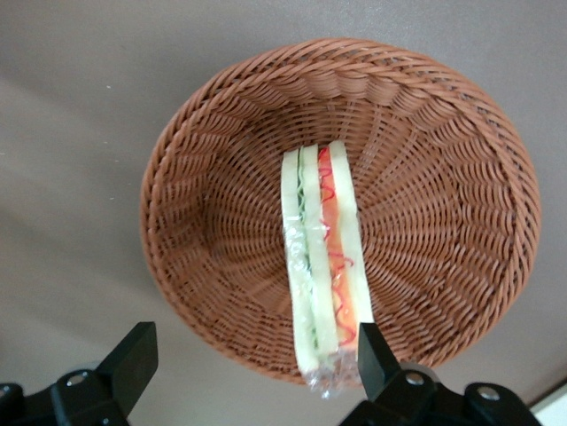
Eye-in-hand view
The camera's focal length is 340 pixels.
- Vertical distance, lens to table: 10.9 inches
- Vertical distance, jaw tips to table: 6.1 inches
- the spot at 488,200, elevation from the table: 1.4 inches
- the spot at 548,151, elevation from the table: 0.0 inches
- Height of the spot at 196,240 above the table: 0.7 inches
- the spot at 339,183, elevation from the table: 2.2 inches
